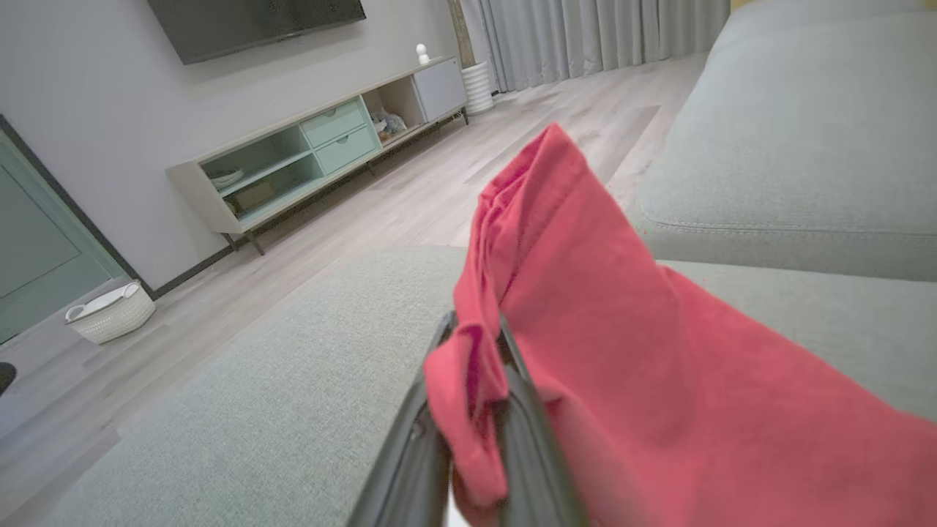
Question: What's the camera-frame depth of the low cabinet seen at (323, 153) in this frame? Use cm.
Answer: 193.8 cm

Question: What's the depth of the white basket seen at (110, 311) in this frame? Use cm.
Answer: 150.2 cm

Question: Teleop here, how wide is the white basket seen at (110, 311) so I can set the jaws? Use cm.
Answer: 20.5 cm

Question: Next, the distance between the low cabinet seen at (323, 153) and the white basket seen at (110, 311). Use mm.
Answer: 1210 mm

